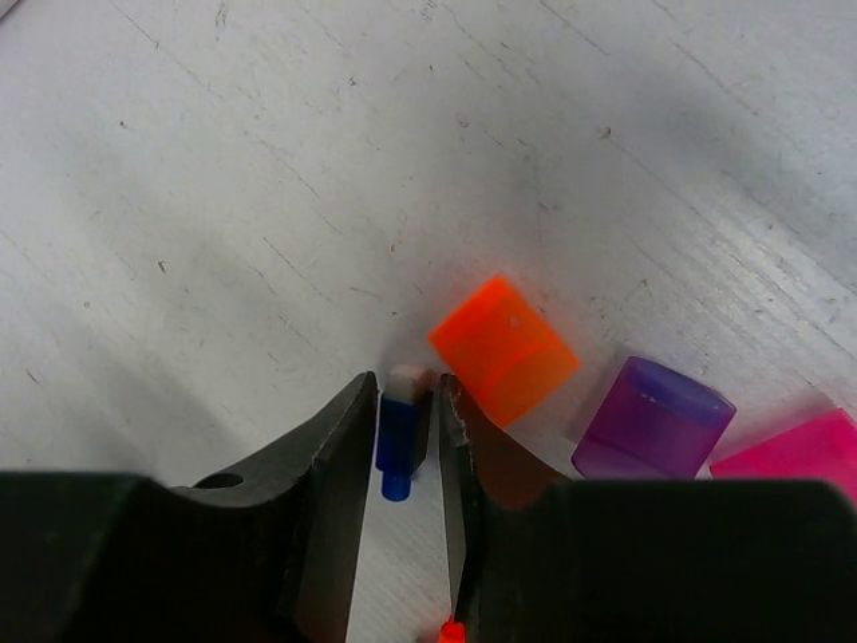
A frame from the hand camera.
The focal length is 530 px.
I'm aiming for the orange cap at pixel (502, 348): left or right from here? Right.
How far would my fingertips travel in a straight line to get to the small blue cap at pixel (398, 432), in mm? Approx. 13 mm.
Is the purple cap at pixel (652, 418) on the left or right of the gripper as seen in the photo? Right.
